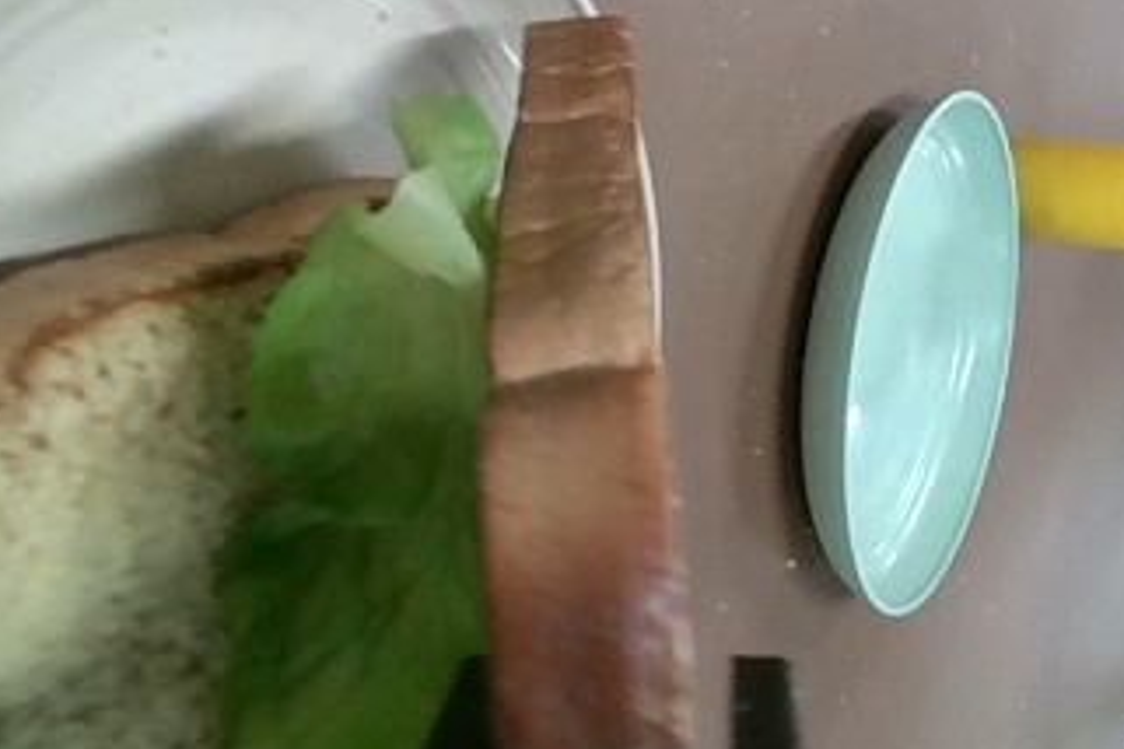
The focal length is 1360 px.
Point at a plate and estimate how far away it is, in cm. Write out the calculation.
Pixel: (905, 365)
Edge pixels: (872, 604), (944, 98)
Apparent span = sqrt((944 - 872)^2 + (604 - 98)^2) = 511 px
Actual span: about 19.3 cm
Depth = focal length * actual span / apparent span = 1360 * 19.3 / 511 = 51.4 cm
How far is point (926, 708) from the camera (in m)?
0.671
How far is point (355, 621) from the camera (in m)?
0.198
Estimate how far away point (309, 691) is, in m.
0.197
